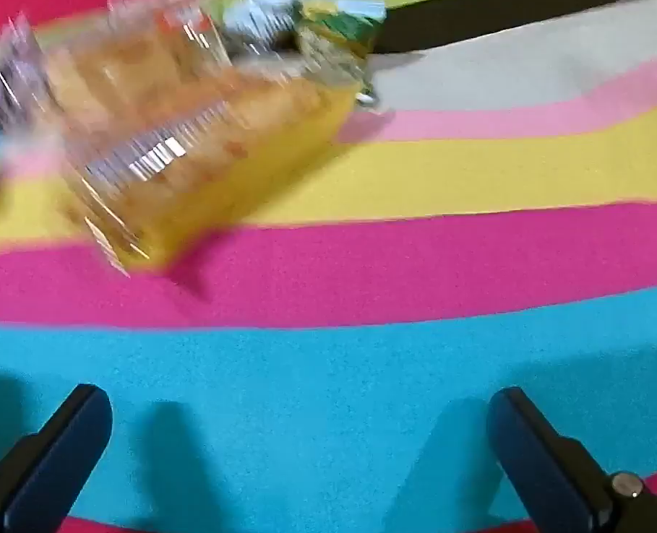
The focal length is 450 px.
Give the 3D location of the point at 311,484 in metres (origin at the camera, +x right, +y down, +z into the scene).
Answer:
(-0.003, 0.051, 0.095)

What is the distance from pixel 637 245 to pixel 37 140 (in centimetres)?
29.8

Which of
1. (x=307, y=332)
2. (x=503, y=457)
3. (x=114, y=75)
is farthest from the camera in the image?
(x=114, y=75)

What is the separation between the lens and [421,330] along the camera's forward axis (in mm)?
117

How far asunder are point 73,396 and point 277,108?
0.115 m

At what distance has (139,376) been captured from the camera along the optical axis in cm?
11.7

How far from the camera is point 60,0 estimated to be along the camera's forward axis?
0.251m

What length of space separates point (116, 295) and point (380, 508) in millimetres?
104

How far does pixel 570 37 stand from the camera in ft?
0.583

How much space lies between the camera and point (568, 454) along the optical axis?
0.075 m

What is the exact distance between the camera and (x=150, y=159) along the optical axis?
0.136 meters

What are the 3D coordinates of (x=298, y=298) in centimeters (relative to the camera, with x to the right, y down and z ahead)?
(-0.8, 0.9, 12.7)

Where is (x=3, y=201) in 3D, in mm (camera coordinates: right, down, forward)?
(-165, -34, 182)

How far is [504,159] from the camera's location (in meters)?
0.154

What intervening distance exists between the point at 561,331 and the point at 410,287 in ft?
0.150

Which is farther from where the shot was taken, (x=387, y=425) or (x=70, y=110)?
(x=70, y=110)

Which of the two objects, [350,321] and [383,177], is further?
[383,177]

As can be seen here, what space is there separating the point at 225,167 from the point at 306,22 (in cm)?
10.6

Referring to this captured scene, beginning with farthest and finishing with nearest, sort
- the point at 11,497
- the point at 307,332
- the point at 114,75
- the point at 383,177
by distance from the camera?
the point at 114,75 > the point at 383,177 > the point at 307,332 > the point at 11,497

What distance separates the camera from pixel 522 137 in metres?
0.161

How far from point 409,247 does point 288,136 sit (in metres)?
0.060

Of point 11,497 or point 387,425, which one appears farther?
point 387,425

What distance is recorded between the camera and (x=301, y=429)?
10.4 cm
